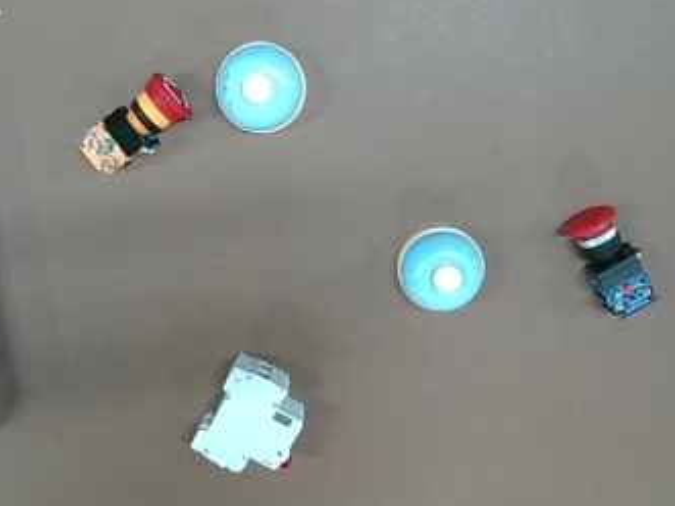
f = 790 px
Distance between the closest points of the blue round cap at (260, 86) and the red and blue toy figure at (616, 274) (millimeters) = 208
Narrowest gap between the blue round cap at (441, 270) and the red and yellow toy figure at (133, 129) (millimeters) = 179
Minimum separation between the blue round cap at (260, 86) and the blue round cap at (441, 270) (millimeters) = 124
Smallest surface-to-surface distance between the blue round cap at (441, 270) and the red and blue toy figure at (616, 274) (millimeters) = 64
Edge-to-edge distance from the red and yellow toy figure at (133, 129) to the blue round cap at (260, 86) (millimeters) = 18
